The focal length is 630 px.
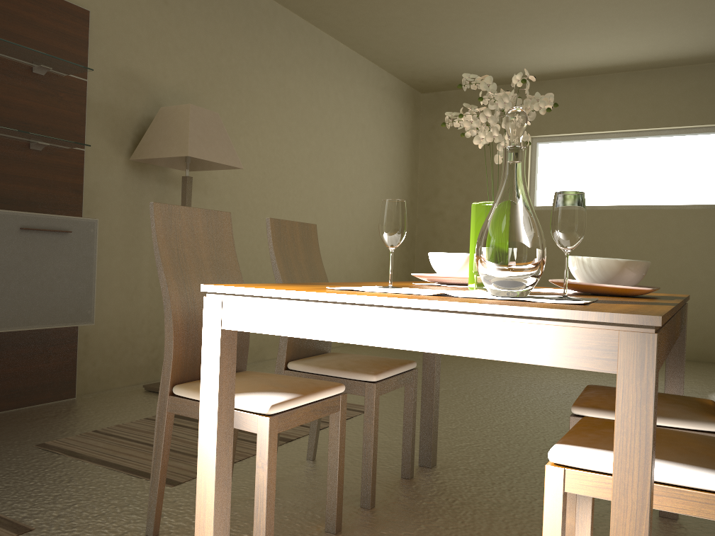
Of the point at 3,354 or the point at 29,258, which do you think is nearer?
the point at 29,258

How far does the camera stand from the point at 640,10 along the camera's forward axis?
16.7 ft

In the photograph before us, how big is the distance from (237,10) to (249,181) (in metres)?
1.30

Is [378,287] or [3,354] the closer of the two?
[378,287]

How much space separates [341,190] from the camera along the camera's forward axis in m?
6.24

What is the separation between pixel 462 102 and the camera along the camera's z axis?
24.8 ft

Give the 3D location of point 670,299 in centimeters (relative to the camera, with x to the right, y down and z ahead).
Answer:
(88, 9, 177)

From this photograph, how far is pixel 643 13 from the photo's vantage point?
5.14m

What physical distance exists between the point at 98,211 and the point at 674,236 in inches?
215

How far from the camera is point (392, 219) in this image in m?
1.62

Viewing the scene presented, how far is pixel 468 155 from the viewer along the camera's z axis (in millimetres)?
7516

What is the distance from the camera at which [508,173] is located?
4.57ft

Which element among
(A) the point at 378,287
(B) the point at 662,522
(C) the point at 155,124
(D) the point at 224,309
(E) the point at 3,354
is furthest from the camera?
(C) the point at 155,124

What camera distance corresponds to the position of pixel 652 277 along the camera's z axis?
6.51 m

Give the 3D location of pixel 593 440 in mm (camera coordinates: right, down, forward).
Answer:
(527, 386, 1401)

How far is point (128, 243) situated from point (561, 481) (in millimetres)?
3328

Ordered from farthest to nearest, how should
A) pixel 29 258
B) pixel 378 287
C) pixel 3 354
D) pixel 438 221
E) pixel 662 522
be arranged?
1. pixel 438 221
2. pixel 3 354
3. pixel 29 258
4. pixel 662 522
5. pixel 378 287

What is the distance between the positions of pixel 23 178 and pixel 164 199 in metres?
1.03

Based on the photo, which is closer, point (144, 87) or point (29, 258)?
point (29, 258)

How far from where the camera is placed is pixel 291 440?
298 centimetres

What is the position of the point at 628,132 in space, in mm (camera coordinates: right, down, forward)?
(2902, -1451, 6732)

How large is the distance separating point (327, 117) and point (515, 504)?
442 centimetres

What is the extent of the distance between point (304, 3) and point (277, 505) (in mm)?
4283
